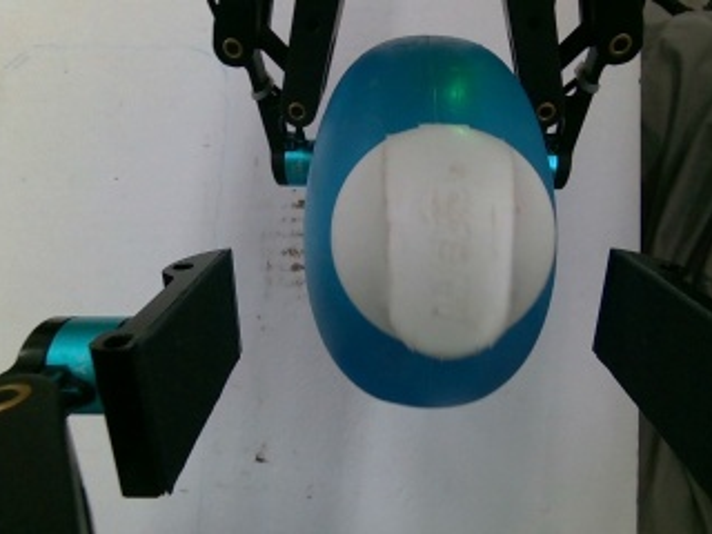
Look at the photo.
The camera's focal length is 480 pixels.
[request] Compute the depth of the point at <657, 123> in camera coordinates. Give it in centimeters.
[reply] Roughly 37.4 cm.
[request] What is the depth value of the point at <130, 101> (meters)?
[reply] Roughly 0.367 m.
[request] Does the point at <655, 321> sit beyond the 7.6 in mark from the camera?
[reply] No.
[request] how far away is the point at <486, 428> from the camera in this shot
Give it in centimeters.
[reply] Roughly 33.2 cm.
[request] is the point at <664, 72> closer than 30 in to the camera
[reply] Yes.
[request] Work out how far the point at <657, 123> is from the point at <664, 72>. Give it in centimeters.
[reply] Roughly 4.2 cm.
